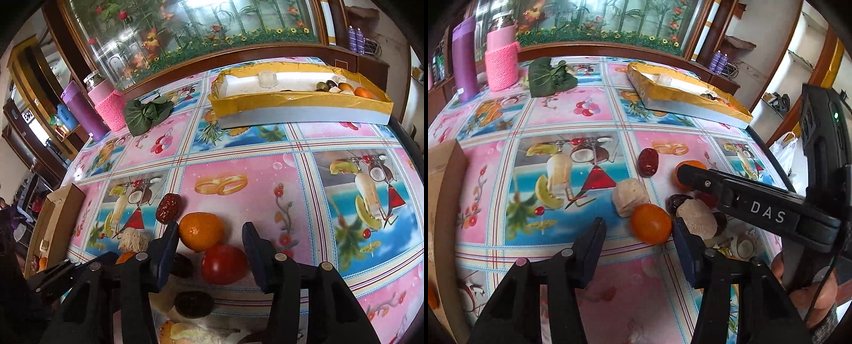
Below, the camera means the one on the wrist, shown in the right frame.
The camera is separated from the small orange fruit at pixel (651, 224) by 0.11 m.
With the pale chunk at pixel (630, 196) set to zero depth, pixel (704, 76) sits at 0.99 m.
From the small orange fruit at pixel (651, 224) to the pale chunk at pixel (630, 196) it is 0.03 m.
From the viewpoint of this photo, the red date at pixel (648, 161) is 0.16 m away.
Looking through the camera, pixel (742, 58) is about 1.03 m away.
In the comparison between pixel (574, 249) and pixel (632, 264), the closer to the camera is pixel (574, 249).
